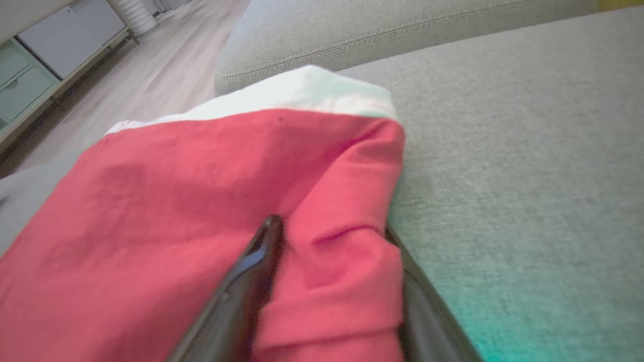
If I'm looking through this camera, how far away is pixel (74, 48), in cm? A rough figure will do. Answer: about 174 cm
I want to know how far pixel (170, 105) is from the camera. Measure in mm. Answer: about 1220 mm
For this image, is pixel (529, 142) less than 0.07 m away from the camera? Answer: no
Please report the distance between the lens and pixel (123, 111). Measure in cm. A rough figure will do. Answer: about 136 cm
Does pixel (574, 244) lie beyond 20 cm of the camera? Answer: no
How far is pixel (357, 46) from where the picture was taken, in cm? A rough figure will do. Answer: about 34 cm
